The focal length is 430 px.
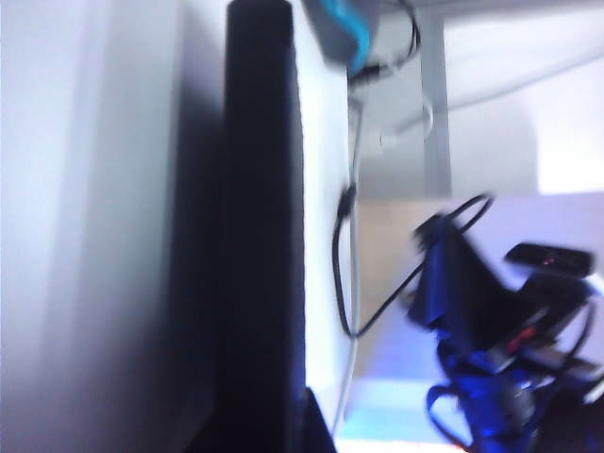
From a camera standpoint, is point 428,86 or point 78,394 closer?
point 78,394

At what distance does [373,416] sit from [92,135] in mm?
610

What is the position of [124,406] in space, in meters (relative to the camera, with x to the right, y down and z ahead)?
(-0.036, 0.034, 0.083)

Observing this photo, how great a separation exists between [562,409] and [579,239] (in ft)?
0.754

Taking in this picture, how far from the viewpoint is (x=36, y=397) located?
64mm

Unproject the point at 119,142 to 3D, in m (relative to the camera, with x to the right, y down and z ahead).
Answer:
(-0.037, -0.017, 0.083)

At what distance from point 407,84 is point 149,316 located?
0.622m

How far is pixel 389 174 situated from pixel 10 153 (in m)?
0.597

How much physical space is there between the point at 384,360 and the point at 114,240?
0.449m

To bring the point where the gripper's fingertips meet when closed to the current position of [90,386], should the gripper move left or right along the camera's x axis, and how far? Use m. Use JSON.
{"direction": "left", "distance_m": 0.029}

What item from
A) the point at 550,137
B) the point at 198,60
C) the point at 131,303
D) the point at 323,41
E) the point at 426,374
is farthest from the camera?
the point at 550,137

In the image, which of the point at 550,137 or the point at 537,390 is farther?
the point at 550,137

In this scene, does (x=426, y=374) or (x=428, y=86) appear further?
(x=428, y=86)

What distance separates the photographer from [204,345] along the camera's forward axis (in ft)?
0.373

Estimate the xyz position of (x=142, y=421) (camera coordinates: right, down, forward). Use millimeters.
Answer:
(-34, 40, 88)

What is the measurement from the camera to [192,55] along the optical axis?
0.373ft

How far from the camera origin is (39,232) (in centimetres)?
6.5

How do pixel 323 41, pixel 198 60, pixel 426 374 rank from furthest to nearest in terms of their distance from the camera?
pixel 426 374 > pixel 323 41 > pixel 198 60

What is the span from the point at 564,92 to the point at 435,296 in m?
0.458

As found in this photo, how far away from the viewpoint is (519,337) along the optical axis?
0.262 m

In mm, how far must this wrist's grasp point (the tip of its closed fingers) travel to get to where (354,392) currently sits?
555

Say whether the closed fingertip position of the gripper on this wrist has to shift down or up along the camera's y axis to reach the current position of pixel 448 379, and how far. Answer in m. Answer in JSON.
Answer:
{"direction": "down", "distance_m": 0.074}

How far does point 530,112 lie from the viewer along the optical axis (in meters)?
0.598

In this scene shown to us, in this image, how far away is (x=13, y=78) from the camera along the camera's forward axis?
6.1 cm

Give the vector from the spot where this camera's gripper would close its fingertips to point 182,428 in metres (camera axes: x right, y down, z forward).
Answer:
(-0.021, 0.010, 0.007)

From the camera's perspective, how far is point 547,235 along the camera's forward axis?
0.462m

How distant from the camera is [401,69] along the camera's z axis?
645 mm
